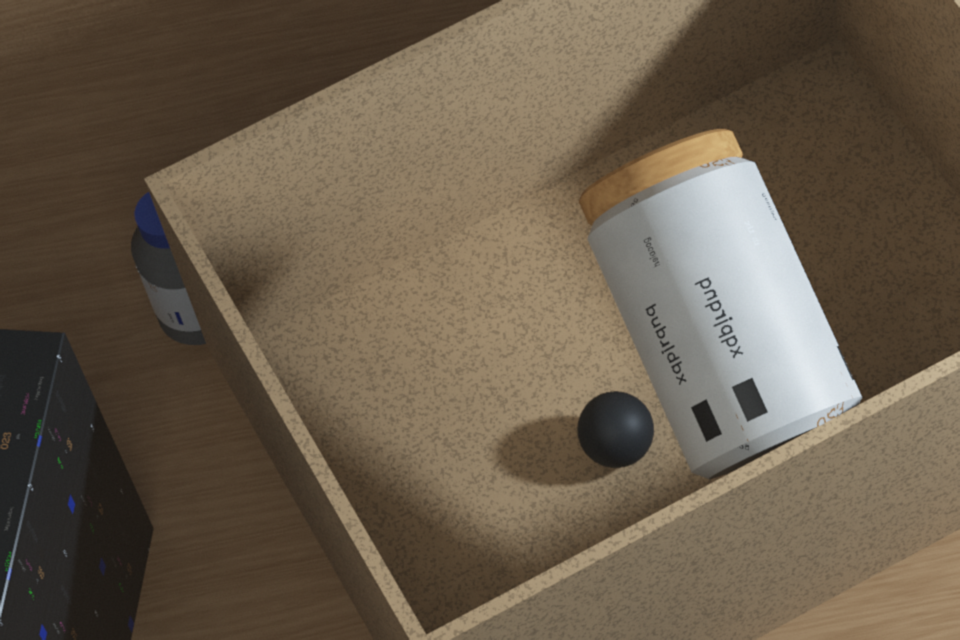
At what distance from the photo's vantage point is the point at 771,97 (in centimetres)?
170.6

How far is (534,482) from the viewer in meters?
1.600

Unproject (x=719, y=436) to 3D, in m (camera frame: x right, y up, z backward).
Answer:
(0.110, -0.053, -1.410)

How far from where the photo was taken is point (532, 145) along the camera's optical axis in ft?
5.425

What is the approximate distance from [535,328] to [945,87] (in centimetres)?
25.2

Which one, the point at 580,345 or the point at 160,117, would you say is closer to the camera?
the point at 580,345

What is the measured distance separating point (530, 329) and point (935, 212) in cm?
22.8

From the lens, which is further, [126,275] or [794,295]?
[126,275]

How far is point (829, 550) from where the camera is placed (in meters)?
1.504

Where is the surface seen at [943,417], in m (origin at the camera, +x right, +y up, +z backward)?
(0.219, -0.046, -1.449)

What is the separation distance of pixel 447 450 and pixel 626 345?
0.367 feet

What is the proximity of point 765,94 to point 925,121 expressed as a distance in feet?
0.331

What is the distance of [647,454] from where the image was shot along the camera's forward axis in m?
1.601

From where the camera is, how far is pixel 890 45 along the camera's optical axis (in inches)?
64.68

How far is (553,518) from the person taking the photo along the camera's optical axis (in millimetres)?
1588

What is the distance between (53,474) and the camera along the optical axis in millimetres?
1433
